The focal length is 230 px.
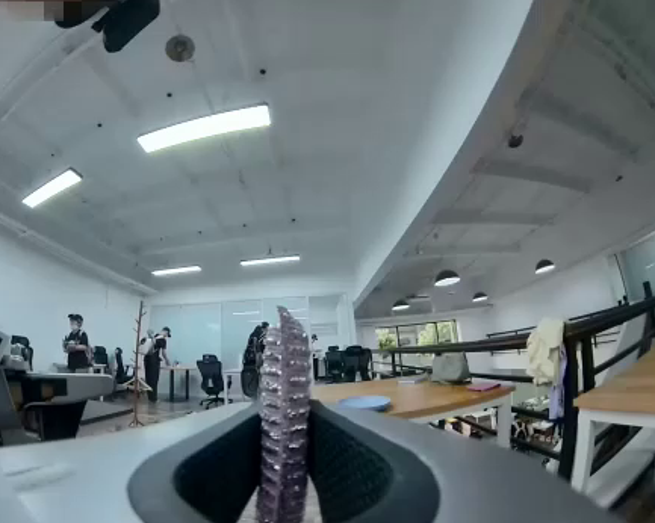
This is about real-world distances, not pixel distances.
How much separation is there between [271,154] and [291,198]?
1.031 meters

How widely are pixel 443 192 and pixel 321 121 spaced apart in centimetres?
182.6

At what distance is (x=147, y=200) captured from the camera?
10.759 feet

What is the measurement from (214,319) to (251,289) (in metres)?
1.161

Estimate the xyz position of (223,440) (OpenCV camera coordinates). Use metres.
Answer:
(-0.033, 0.060, 0.057)

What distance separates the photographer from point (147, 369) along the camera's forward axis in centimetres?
334.4

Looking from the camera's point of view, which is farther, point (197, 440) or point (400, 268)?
point (400, 268)

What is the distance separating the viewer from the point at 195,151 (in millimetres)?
2743

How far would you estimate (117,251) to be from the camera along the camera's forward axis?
147.27 inches

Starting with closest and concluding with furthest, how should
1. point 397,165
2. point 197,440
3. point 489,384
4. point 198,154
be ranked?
1. point 197,440
2. point 489,384
3. point 397,165
4. point 198,154

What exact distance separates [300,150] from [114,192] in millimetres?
3250

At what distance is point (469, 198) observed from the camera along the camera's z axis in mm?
3971

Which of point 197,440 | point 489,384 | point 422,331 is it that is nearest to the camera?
point 197,440

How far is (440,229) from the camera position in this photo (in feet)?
15.526

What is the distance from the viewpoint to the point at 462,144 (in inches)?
51.90

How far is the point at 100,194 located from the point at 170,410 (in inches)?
157.97

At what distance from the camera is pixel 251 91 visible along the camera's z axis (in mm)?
2187

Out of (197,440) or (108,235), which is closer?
(197,440)

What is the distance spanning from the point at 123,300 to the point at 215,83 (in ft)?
17.214

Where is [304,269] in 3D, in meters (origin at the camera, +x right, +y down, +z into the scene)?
(-0.537, 0.195, 5.439)

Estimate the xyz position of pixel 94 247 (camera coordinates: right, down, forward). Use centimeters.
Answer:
(-466.0, -45.9, 322.8)

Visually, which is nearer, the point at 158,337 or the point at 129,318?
the point at 158,337

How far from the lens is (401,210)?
239.0 centimetres
